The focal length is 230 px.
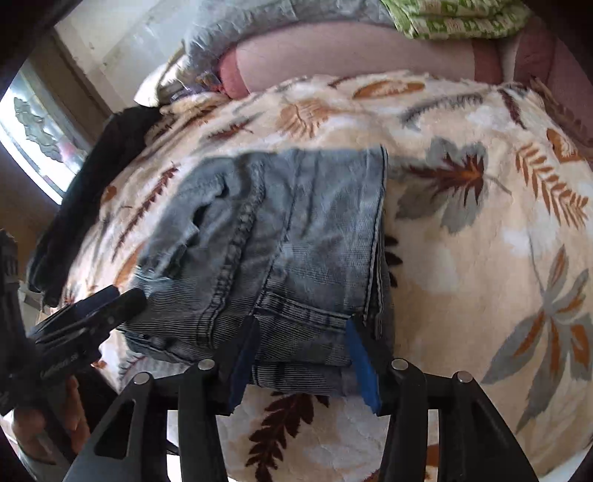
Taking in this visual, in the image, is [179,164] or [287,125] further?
[179,164]

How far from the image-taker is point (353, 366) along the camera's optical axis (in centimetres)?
11.0

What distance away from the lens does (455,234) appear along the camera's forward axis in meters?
0.154

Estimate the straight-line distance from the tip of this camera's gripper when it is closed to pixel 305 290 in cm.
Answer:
2.0

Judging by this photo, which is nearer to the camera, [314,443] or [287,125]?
[314,443]

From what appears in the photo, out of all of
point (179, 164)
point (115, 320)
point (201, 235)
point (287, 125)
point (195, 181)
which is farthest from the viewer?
point (179, 164)

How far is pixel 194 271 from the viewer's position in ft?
0.497

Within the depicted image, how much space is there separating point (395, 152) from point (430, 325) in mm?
183

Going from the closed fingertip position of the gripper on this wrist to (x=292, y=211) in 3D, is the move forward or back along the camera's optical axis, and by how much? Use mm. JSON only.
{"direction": "forward", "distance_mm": 32}

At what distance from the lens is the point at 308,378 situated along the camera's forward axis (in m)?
0.114

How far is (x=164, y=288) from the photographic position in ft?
0.485

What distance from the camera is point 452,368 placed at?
111 mm

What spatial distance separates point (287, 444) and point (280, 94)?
1.861 ft

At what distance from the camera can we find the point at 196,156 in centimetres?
35.5

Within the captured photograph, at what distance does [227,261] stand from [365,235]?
0.093 metres

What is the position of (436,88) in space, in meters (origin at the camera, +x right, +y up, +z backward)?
(0.260, 0.328, -0.279)

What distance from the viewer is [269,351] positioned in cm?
11.9

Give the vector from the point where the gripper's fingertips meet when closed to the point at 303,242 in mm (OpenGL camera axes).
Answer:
(1, 48, -16)

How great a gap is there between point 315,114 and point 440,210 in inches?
9.44

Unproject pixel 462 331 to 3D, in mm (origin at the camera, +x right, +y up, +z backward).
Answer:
(109, -47, -119)

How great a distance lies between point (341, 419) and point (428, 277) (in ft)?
0.379

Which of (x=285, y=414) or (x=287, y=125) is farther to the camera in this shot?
(x=287, y=125)

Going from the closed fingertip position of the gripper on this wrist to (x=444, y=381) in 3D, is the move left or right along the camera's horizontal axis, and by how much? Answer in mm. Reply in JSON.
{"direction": "right", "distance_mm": 54}

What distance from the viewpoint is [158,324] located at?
0.421 ft

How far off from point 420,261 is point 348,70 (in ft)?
1.735

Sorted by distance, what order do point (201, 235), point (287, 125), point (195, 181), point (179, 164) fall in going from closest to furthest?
point (201, 235) < point (195, 181) < point (287, 125) < point (179, 164)

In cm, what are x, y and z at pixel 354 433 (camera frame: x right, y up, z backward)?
(3.5, -11.1, -11.3)
